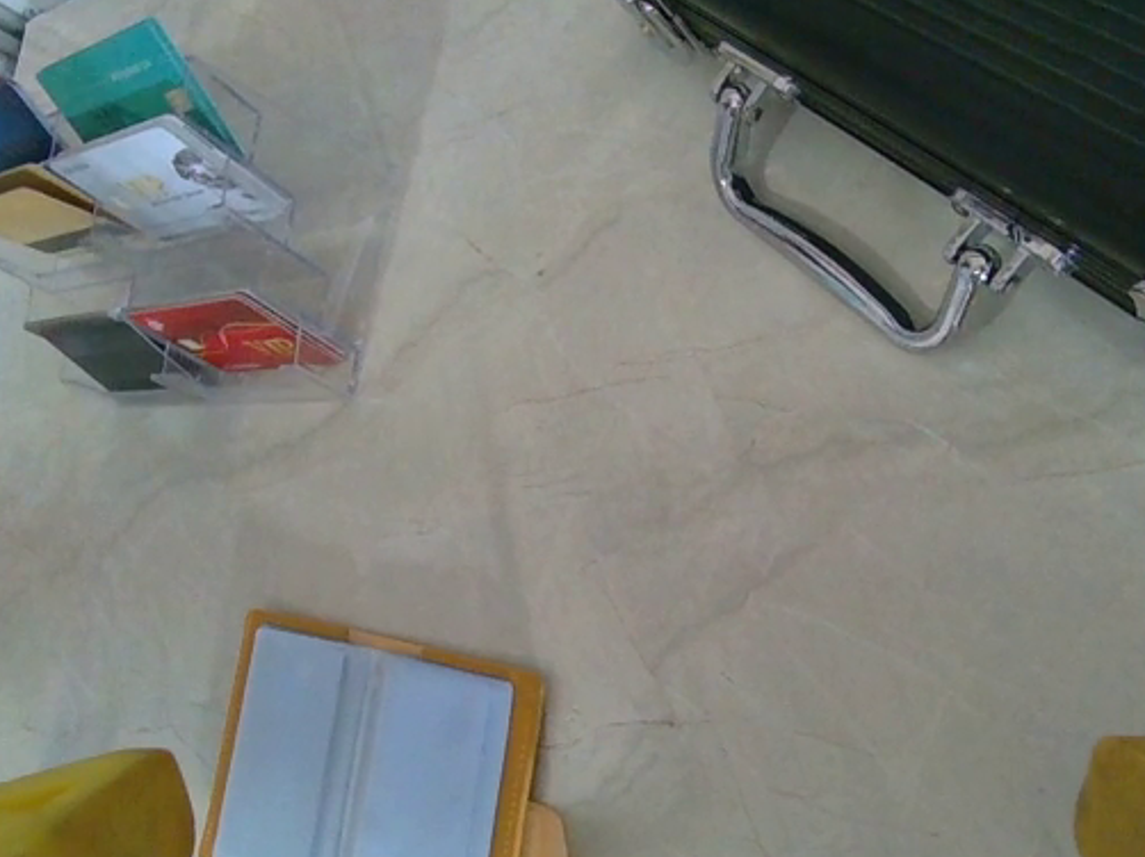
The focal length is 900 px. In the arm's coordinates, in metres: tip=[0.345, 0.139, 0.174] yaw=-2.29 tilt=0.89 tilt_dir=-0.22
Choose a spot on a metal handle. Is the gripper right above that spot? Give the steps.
Metal handle: pixel (842, 249)
Where the gripper would land: (962, 748)
Offset right in the image ~ -0.017 m
Offset up in the image ~ 0.144 m
Image right, in the arm's axes = (cos(yaw), sin(yaw)) = (cos(-2.29), sin(-2.29)) = (-0.659, -0.752)
Image up, in the arm's axes = (-sin(yaw), cos(yaw)) = (0.752, -0.659)
Move = offset right * image right + offset up * image up = -0.017 * (-0.659, -0.752) + 0.144 * (0.752, -0.659) = (0.119, -0.082) m
Goal = tip + move = (0.345, 0.139) + (0.119, -0.082) = (0.464, 0.057) m
Length of the move = sqrt(0.119**2 + (-0.082)**2) = 0.145 m
Lined up (within 0.02 m)? 0.145 >= 0.02, so no
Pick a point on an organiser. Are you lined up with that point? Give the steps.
Organiser: pixel (181, 249)
Where the gripper would land: (962, 748)
Offset right in the image ~ -0.289 m
Offset up in the image ~ 0.207 m
Image right, in the arm's axes = (cos(yaw), sin(yaw)) = (cos(-2.29), sin(-2.29)) = (-0.659, -0.752)
Image up, in the arm's axes = (-sin(yaw), cos(yaw)) = (0.752, -0.659)
Move = offset right * image right + offset up * image up = -0.289 * (-0.659, -0.752) + 0.207 * (0.752, -0.659) = (0.346, 0.081) m
Goal = tip + move = (0.345, 0.139) + (0.346, 0.081) = (0.691, 0.220) m
Length of the move = sqrt(0.346**2 + 0.081**2) = 0.355 m
Lined up (within 0.02 m)? 0.355 >= 0.02, so no
